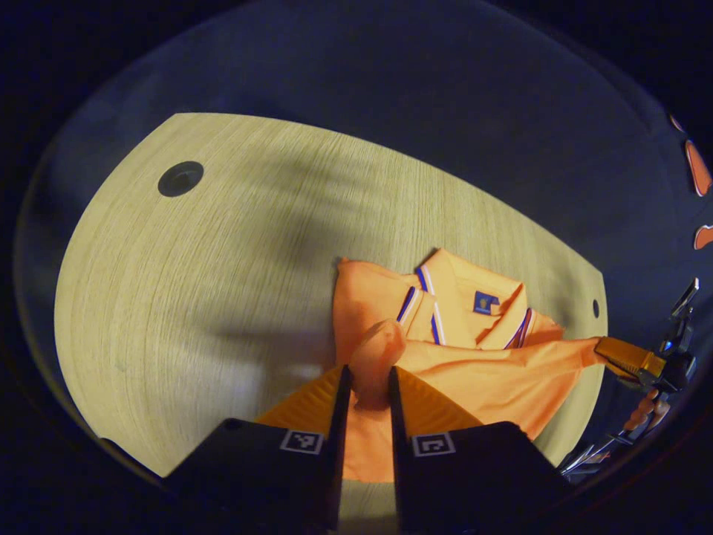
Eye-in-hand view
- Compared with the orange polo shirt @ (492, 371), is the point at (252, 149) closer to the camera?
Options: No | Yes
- No
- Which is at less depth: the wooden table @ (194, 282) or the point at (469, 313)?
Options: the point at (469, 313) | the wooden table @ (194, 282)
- the wooden table @ (194, 282)
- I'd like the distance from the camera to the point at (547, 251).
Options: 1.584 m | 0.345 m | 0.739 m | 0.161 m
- 0.345 m
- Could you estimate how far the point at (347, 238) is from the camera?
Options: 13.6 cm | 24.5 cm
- 24.5 cm
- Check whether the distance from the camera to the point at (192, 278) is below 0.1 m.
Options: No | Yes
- No
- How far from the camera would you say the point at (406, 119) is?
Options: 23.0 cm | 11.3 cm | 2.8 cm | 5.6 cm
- 23.0 cm
